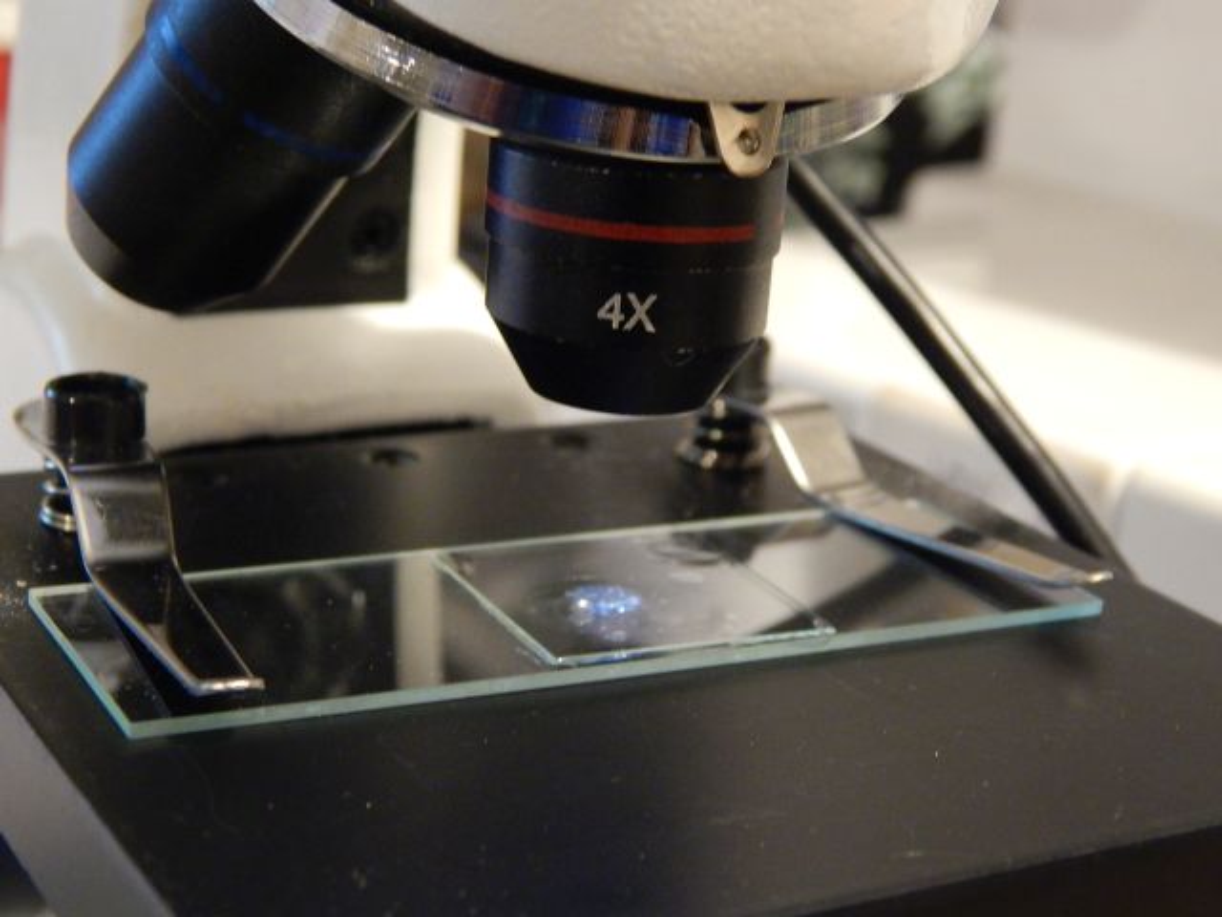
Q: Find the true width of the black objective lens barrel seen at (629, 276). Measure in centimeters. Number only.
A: 2.1
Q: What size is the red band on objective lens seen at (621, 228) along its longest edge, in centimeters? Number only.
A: 1.9
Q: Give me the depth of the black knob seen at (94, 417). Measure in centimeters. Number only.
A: 26.7
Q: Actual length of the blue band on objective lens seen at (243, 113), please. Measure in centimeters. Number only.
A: 1.9
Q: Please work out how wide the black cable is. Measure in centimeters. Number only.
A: 0.4
